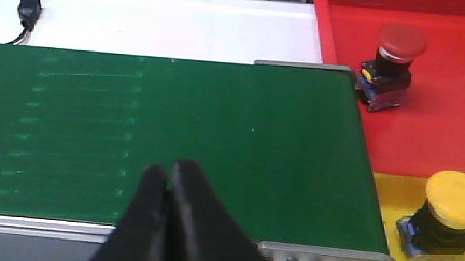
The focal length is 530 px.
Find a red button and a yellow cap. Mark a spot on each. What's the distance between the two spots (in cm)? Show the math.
Red button: pixel (402, 40), depth ≈ 43.1 cm
Yellow cap: pixel (460, 201), depth ≈ 33.1 cm
Gap across the image ≈ 10.4 cm
Depth gap = 43.1 − 33.1 = 10.0 cm
Total distance = √(gap across the image² + depth gap²) = √(10.4² + 10.0²) = 14.4 cm
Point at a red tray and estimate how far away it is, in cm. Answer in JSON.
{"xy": [452, 124], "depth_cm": 46.7}
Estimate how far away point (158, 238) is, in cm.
8.5
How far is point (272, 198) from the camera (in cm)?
33.8
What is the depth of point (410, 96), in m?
0.490
